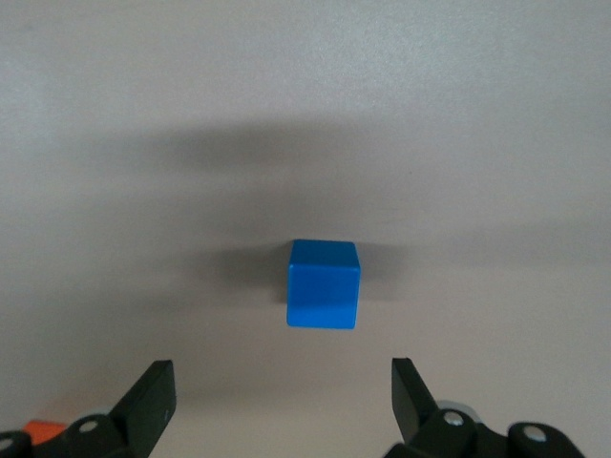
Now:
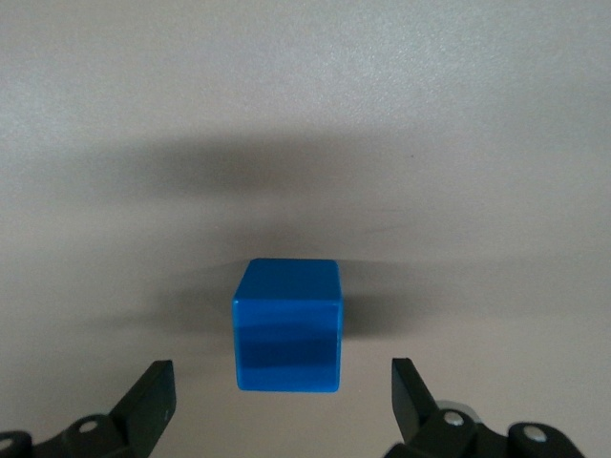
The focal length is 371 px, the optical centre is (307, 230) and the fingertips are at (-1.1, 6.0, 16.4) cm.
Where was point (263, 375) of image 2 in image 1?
[305, 316]
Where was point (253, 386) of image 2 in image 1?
[296, 324]
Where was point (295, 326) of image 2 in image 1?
[328, 283]
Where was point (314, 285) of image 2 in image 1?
[340, 256]
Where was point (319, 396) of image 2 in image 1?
[340, 331]
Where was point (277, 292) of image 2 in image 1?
[317, 260]
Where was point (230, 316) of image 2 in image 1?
[286, 275]
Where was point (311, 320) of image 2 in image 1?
[339, 279]
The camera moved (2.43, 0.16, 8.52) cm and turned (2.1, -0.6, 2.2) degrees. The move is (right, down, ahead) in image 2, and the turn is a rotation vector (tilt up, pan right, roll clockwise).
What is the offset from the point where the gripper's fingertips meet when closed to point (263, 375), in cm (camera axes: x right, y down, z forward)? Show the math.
Same point in image 1: (305, 316)
Lens distortion: small
Without the rotation = (305, 316) rotated by (-2.1, 0.6, -2.2) degrees = (312, 330)
Disparity in x = 312 - 263 = 49 px
Pixels from centre = 312 - 307 = 5 px
Depth = (focal length × move right - pixels from centre × move ahead) / disparity = (371 × 2.43 - 5 × 8.52) / 49 = (901.53 - 42.6) / 49 = 858.93 / 49 = 17.5 cm
Right of the camera = (x - centre x) × depth / focal length = (263 - 307) × 17.5 / 371 = -2.1 cm
Down from the camera = (y - centre y) × depth / focal length = (375 - 230) × 17.5 / 371 = 6.8 cm
Offset = (right, down, depth) - fingertips = (-2.1, 6.8, 17.5) - (-1.1, 6.0, 16.4) = (-1.0, 0.8, 1.1) cm
Between the fingers? maybe
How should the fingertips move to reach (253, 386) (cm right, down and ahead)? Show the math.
Same point in image 1: (296, 324)
Lens distortion: small
Without the rotation = (296, 324) rotated by (-2.1, 0.6, -2.2) degrees = (304, 339)
Disparity in x = 304 - 253 = 51 px
Pixels from centre = 304 - 307 = -3 px
Depth = (focal length × move right - pixels from centre × move ahead) / disparity = (371 × 2.43 - (-3) × 8.52) / 51 = (901.53 - (-25.56)) / 51 = 927.09 / 51 = 18.2 cm
Right of the camera = (x - centre x) × depth / focal length = (253 - 307) × 18.2 / 371 = -2.6 cm
Down from the camera = (y - centre y) × depth / focal length = (386 - 230) × 18.2 / 371 = 7.7 cm
Offset = (right, down, depth) - fingertips = (-2.6, 7.7, 18.2) - (-1.1, 6.0, 16.4) = (-1.5, 1.7, 1.8) cm
Between the fingers? no
